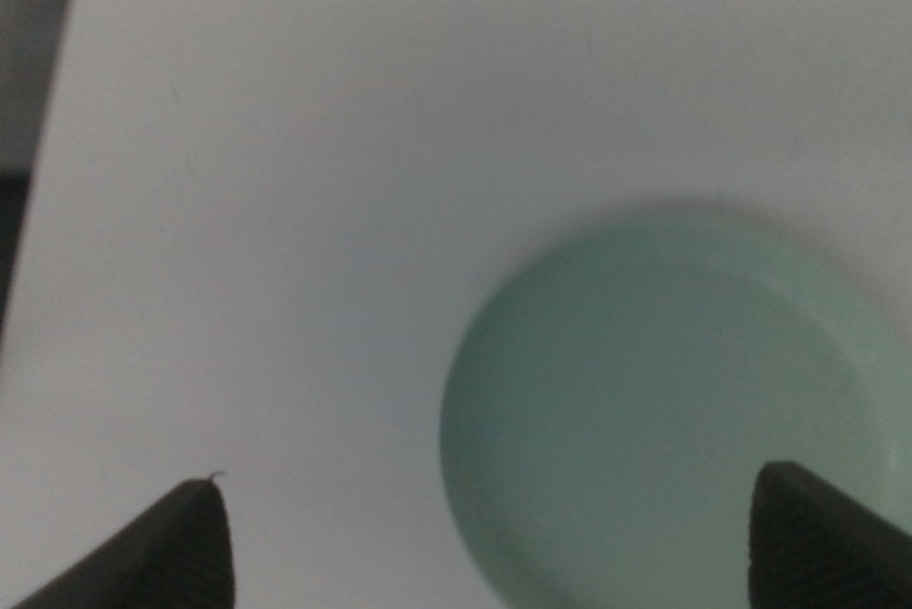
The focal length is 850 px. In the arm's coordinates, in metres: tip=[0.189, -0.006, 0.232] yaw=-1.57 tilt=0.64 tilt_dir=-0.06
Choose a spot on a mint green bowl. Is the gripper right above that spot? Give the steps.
Mint green bowl: pixel (675, 359)
Going straight down, the gripper lands at: (457, 549)
Gap right in the image ~ 0.090 m
Gap up in the image ~ 0.072 m
Image right, in the arm's axes = (cos(yaw), sin(yaw)) = (cos(-1.57), sin(-1.57)) = (0.001, -1.000)
Image up, in the arm's axes = (-sin(yaw), cos(yaw)) = (1.000, 0.001)
Move = gap right * image right + gap up * image up = 0.090 * (0.001, -1.000) + 0.072 * (1.000, 0.001) = (0.072, -0.090) m
New position = tip + move = (0.189, -0.006) + (0.072, -0.090) = (0.261, -0.096) m
Length of the move = sqrt(0.072**2 + (-0.090)**2) = 0.115 m
Lined up (within 0.02 m)? 0.115 >= 0.02, so no
